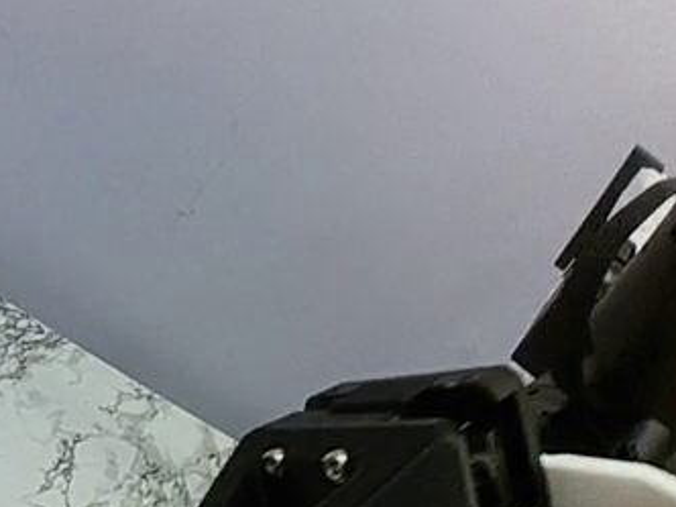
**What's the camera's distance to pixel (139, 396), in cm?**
67.1 centimetres

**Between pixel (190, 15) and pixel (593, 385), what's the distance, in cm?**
61.2 centimetres

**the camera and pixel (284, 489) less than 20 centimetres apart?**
yes

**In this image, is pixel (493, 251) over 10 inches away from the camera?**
yes

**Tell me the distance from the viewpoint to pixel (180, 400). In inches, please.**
29.8 inches

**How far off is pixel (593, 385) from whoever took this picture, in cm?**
20.1 centimetres

